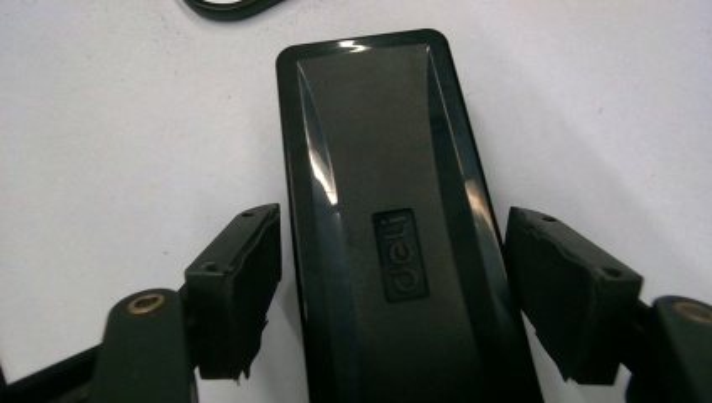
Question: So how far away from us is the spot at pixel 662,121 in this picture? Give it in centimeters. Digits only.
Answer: 12.5

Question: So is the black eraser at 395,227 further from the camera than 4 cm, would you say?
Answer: Yes.

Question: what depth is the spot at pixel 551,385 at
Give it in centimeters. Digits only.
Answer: 9.3

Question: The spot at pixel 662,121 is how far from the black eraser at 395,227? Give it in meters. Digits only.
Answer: 0.109

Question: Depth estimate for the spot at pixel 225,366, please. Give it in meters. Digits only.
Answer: 0.064

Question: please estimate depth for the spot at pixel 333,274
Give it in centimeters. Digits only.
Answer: 8.4

